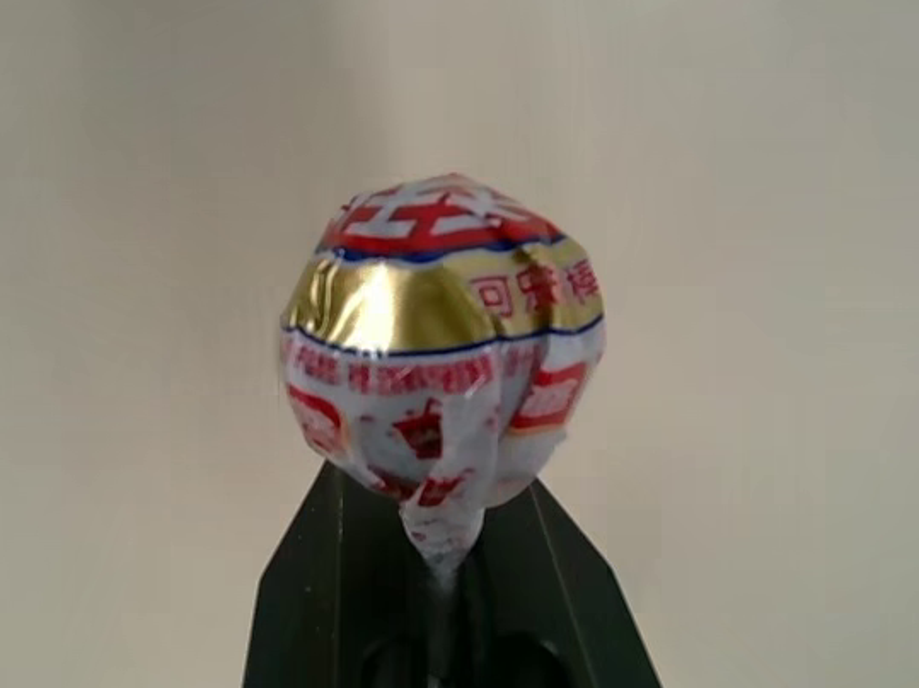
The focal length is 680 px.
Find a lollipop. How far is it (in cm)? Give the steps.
Location: (444, 341)
Opposite edges: (337, 466), (539, 218)
Size in pixels = sqrt((539 - 337)**2 + (466 - 218)**2) = 320 px
Physical size ~ 2.9 cm
Depth = focal length * physical size / size in pixels = 680 * 2.9 / 320 = 6.2 cm
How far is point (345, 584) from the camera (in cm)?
6.2
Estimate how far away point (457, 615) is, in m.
0.067
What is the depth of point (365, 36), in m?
0.162
